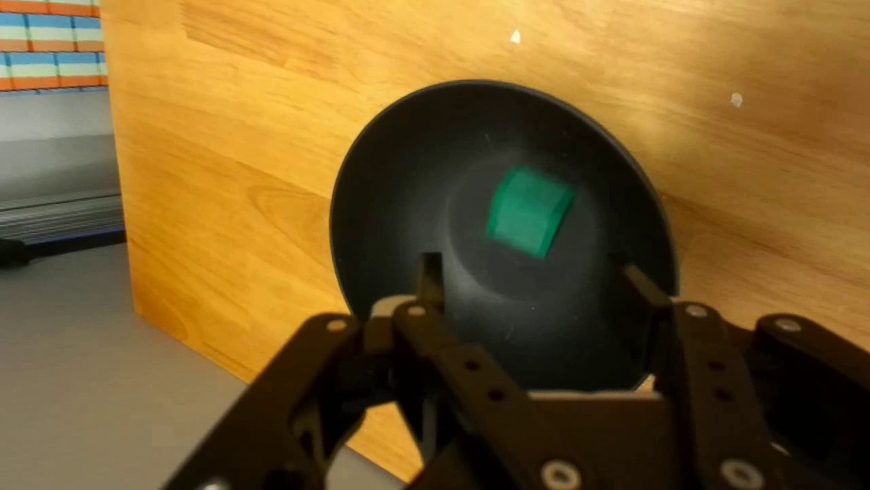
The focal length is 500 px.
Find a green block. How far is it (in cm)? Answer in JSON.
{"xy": [533, 198], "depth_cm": 26.1}
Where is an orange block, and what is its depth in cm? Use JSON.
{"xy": [31, 86], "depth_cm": 58.9}
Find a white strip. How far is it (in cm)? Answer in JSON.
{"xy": [83, 69], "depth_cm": 61.7}
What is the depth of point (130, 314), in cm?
59.2
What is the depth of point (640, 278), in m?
0.145
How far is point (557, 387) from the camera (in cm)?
25.6
